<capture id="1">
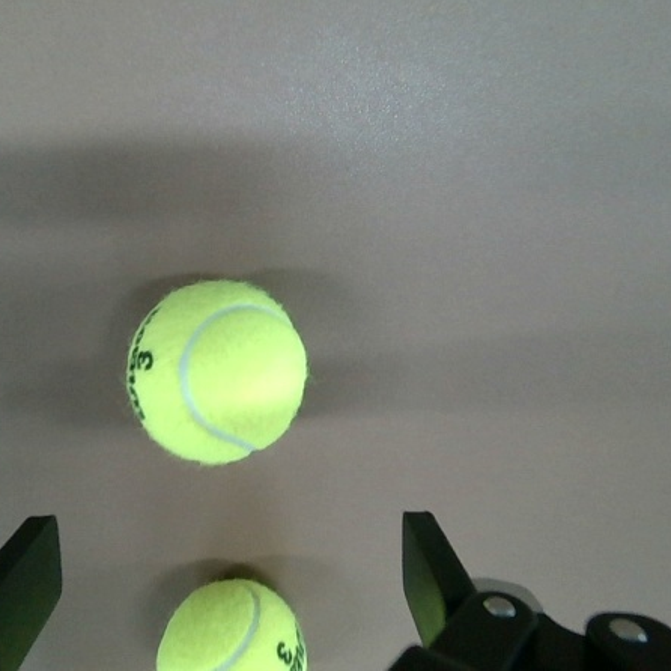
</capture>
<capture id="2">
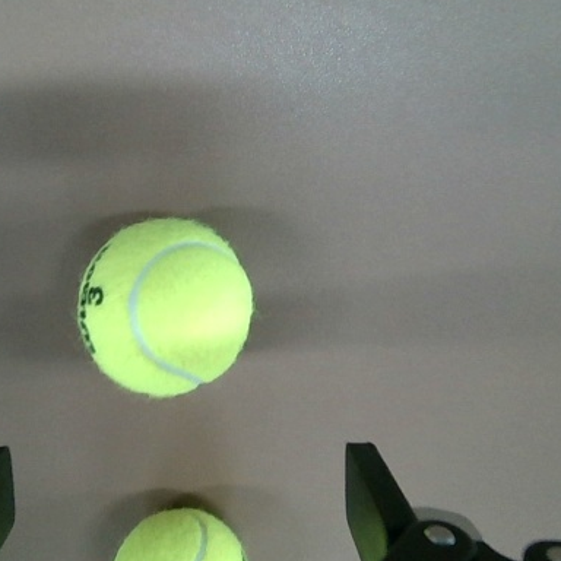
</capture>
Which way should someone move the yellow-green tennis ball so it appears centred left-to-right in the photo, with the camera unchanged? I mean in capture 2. Right
